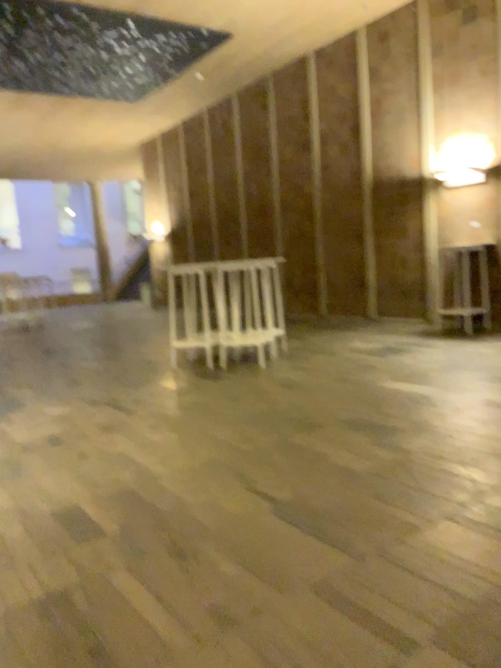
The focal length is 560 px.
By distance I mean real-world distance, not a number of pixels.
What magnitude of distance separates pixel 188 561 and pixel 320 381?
290 centimetres

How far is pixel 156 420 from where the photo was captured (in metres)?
4.09

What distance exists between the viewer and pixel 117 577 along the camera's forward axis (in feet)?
6.82

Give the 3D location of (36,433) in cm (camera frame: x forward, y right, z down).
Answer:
(392, -149, 74)

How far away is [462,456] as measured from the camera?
3031 mm

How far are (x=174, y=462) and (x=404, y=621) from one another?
1.76 meters

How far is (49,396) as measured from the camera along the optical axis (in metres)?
4.93

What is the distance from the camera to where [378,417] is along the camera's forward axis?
3.80m

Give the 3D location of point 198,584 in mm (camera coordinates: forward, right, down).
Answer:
(2002, -182, 920)

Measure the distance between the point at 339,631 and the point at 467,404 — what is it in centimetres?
261

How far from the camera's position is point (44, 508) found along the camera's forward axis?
2.70m

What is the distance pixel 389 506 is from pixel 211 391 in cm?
249

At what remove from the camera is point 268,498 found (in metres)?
2.68

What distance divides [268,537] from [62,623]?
84cm

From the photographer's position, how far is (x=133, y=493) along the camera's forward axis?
111 inches

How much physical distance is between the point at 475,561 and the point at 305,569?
0.62 metres

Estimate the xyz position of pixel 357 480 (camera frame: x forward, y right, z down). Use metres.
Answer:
(2.81, 0.54, 0.77)

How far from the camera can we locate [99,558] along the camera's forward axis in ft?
7.28
